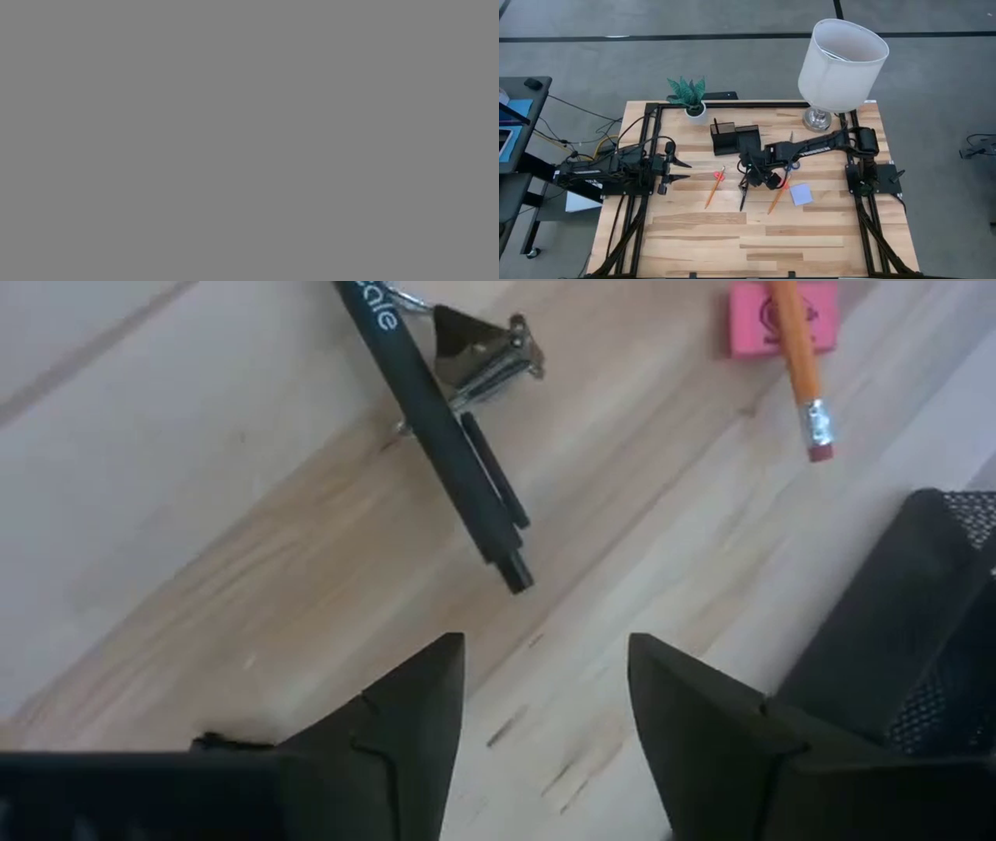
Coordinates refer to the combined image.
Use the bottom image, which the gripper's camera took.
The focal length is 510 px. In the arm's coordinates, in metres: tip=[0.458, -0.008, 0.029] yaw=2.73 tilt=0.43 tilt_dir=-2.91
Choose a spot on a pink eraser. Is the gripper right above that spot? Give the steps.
Pink eraser: at (750, 324)
Where the gripper would land: (487, 613)
Offset right in the image ~ 0.083 m
Offset up in the image ~ 0.089 m
Image right, in the arm's axes = (cos(yaw), sin(yaw)) = (cos(2.73), sin(2.73)) = (-0.916, 0.400)
Image up, in the arm's axes = (-sin(yaw), cos(yaw)) = (-0.400, -0.916)
Move = offset right * image right + offset up * image up = 0.083 * (-0.916, 0.400) + 0.089 * (-0.400, -0.916) = (-0.112, -0.048) m
Goal = tip + move = (0.458, -0.008) + (-0.112, -0.048) = (0.346, -0.056) m
Length of the move = sqrt((-0.112)**2 + (-0.048)**2) = 0.122 m
Lined up (within 0.02 m)? 0.122 >= 0.02, so no
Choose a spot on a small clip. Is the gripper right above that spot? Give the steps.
Small clip: at (485, 356)
Where the gripper would land: (487, 613)
Offset right in the image ~ -0.011 m
Offset up in the image ~ 0.063 m
Image right, in the arm's axes = (cos(yaw), sin(yaw)) = (cos(2.73), sin(2.73)) = (-0.916, 0.400)
Image up, in the arm's axes = (-sin(yaw), cos(yaw)) = (-0.400, -0.916)
Move = offset right * image right + offset up * image up = -0.011 * (-0.916, 0.400) + 0.063 * (-0.400, -0.916) = (-0.015, -0.062) m
Goal = tip + move = (0.458, -0.008) + (-0.015, -0.062) = (0.443, -0.070) m
Length of the move = sqrt((-0.015)**2 + (-0.062)**2) = 0.064 m
Lined up (within 0.02 m)? 0.064 >= 0.02, so no
